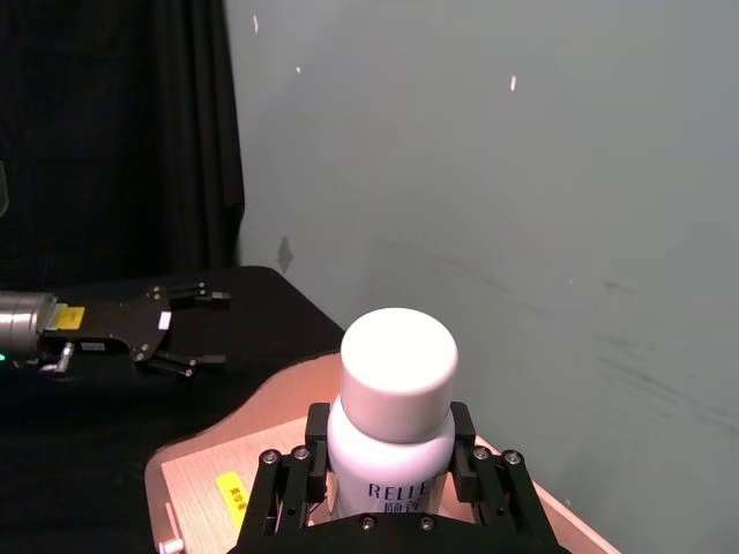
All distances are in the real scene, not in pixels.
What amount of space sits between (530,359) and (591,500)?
12.8 cm

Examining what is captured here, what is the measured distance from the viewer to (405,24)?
0.507 m

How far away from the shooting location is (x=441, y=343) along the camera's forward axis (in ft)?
0.419

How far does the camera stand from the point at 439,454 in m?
0.133

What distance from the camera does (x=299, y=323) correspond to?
28.31 inches

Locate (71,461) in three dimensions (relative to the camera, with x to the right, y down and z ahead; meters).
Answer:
(-0.280, 0.175, 0.427)

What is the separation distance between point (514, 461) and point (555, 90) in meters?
0.329

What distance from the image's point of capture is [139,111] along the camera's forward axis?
905mm

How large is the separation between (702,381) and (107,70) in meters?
1.012

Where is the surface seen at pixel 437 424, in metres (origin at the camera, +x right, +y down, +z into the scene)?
(0.020, 0.042, 0.129)

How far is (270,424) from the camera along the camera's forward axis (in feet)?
1.207

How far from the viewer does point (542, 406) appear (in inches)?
16.52

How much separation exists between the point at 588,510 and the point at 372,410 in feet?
1.216

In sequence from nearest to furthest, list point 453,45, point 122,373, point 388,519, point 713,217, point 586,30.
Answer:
1. point 388,519
2. point 713,217
3. point 586,30
4. point 453,45
5. point 122,373

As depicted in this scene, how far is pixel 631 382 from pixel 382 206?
1.144 feet

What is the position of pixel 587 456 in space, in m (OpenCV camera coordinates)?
(0.189, 0.154, 0.386)

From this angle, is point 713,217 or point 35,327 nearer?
point 713,217

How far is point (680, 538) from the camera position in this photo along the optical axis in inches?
13.02

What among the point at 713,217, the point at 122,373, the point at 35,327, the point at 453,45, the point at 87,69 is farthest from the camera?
the point at 87,69

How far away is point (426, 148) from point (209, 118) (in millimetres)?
622

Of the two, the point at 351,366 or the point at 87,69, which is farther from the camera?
the point at 87,69

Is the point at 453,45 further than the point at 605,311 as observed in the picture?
Yes

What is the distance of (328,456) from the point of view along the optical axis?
5.58 inches
